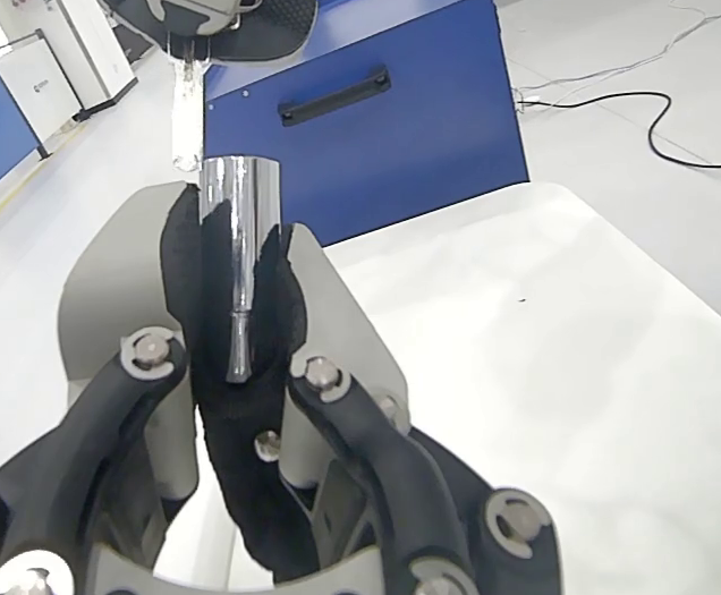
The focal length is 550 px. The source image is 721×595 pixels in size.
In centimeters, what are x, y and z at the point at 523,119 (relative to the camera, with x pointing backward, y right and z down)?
(-227.7, 64.8, -71.4)

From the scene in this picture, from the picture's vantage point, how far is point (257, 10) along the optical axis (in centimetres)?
12.9

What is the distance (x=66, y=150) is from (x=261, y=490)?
576.5 cm

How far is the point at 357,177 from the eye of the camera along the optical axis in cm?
72.1

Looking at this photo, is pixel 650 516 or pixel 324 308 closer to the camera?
pixel 324 308

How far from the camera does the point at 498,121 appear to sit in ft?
2.29

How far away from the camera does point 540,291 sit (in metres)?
0.53

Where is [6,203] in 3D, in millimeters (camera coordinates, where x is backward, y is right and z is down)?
(-3998, -2929, -758)

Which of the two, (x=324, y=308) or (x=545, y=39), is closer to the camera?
(x=324, y=308)

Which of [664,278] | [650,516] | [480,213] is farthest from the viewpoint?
[480,213]

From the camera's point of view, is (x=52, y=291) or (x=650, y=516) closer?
(x=650, y=516)

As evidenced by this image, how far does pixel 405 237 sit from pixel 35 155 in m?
5.53

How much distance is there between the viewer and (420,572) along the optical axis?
0.227 feet

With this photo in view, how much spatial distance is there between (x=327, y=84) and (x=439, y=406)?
41.0 centimetres

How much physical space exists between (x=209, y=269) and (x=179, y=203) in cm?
1.7

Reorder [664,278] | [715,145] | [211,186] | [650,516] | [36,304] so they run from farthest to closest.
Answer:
1. [36,304]
2. [715,145]
3. [664,278]
4. [650,516]
5. [211,186]

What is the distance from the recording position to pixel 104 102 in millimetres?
5850

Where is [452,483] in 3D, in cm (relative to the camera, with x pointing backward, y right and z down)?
(-8.7, 1.3, 2.7)

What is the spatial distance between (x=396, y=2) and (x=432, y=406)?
606 mm

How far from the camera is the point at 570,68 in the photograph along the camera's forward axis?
8.267 ft

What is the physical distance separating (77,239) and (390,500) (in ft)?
10.16

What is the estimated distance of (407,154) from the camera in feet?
2.33

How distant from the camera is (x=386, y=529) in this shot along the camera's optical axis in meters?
0.07
